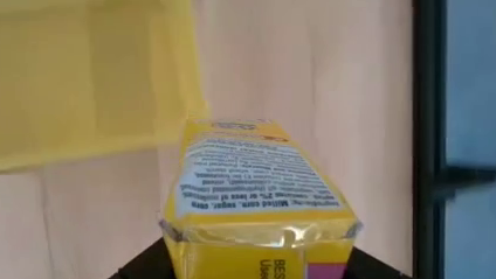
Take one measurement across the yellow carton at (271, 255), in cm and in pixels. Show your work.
True size ≈ 3.4 cm
Edge pixels: (171, 255), (349, 255)
Size in the image = 349 - 171 = 178 px
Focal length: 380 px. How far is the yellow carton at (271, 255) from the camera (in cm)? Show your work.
Distance from the camera = focal length * true size / size in the image = 380 * 3.4 / 178 = 7.3 cm
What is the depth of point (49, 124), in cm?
30.5
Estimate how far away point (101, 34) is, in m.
0.304
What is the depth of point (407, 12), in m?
0.345
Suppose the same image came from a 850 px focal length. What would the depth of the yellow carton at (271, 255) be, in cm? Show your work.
Distance from the camera = focal length * true size / size in the image = 850 * 3.4 / 178 = 16.2 cm
